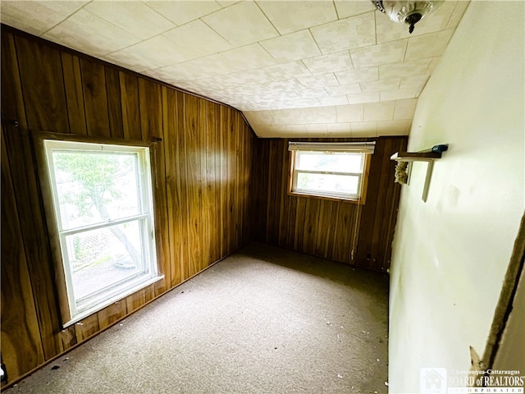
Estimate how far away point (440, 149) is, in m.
1.00
